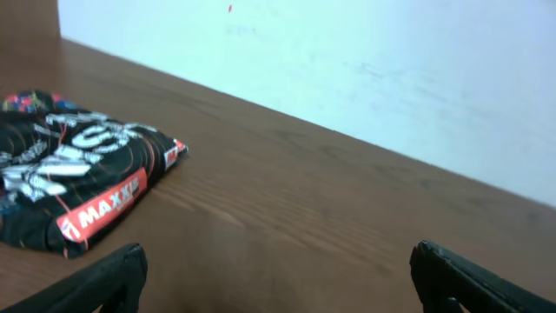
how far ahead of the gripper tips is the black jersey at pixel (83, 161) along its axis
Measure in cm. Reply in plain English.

To be level with the black jersey at pixel (83, 161), the gripper must still advance 16.7 cm.

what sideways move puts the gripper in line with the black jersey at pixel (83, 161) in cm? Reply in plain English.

To line the gripper up with the black jersey at pixel (83, 161), it needs to move 18.7 cm to the left.

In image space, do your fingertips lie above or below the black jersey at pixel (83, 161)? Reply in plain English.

The fingertips appear below the black jersey at pixel (83, 161) in the 2D image.

